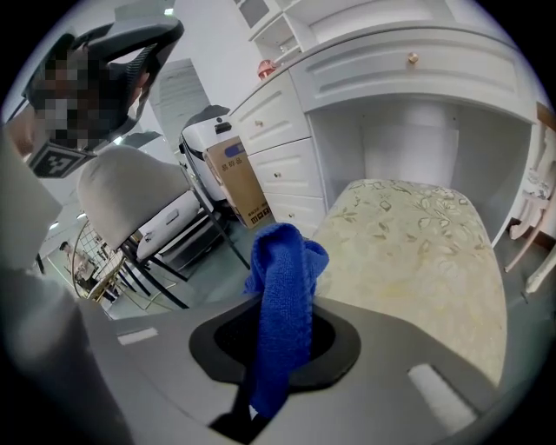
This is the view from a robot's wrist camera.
est. distance the spot at (354, 296) to the spot at (206, 312) (m) = 0.112
direct distance the spot at (293, 125)–the spot at (214, 249) (m) = 1.034
the spot at (341, 188) camera depth (m) = 0.571
the spot at (293, 125) z distance from camera (m) = 0.367
the spot at (354, 296) distance from lens (m) = 0.094
